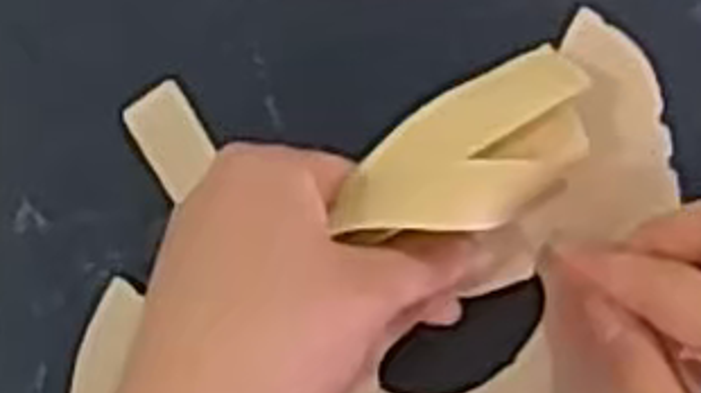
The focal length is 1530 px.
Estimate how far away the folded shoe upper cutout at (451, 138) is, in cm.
43.5
